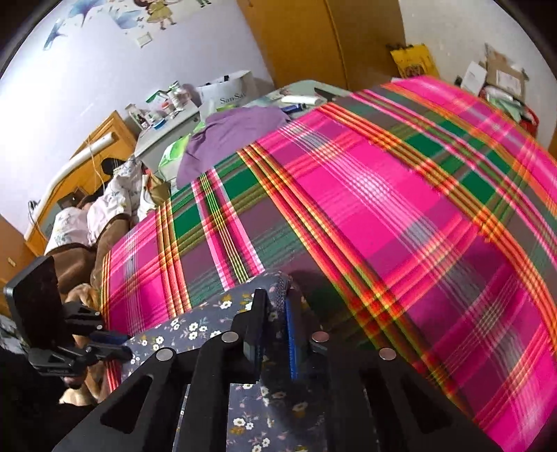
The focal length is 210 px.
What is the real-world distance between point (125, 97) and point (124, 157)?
0.431 m

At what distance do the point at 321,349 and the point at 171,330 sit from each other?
0.125 metres

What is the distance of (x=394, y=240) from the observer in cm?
14.8

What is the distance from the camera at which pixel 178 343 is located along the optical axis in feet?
0.440

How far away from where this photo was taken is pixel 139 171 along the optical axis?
974 mm

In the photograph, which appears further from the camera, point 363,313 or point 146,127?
point 146,127

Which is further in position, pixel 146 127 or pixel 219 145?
pixel 146 127

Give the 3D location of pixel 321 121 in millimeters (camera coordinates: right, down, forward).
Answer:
(58, -156, 253)

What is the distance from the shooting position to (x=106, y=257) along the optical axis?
27.9 centimetres

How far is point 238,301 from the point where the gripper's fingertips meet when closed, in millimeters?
26

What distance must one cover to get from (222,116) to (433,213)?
1.765 feet

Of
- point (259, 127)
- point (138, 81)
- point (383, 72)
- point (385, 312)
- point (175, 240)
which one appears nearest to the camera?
point (385, 312)

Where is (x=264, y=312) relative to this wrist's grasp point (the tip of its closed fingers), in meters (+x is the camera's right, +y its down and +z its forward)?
(-0.007, -0.003, -0.035)

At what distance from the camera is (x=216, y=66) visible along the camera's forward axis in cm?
107.6

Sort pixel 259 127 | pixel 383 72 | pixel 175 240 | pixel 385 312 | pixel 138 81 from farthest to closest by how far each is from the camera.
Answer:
pixel 138 81
pixel 383 72
pixel 259 127
pixel 175 240
pixel 385 312

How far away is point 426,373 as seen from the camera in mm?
94

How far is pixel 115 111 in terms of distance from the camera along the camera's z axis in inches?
34.44

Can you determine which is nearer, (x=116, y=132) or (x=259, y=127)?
(x=259, y=127)

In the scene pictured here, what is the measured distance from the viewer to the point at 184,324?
0.138 meters

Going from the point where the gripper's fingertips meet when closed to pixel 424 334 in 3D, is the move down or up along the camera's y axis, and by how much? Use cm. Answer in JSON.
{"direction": "down", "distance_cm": 2.7}

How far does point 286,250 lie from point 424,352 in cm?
13.2

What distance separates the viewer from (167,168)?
50.7cm

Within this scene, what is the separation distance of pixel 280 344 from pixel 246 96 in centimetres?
138.4

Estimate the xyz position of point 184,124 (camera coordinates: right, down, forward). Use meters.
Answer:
(-0.469, -0.574, 0.896)

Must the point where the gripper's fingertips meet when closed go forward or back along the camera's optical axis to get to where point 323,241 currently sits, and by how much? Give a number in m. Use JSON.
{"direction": "forward", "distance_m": 0.038}

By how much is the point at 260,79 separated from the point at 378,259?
66.38 inches

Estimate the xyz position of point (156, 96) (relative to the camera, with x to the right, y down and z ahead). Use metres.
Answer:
(-0.761, -0.891, 0.965)
